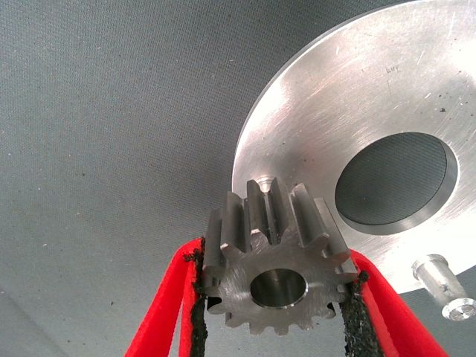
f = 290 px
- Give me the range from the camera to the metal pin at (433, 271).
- ~12.8cm
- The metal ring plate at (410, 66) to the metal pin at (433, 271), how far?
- ~9.0cm
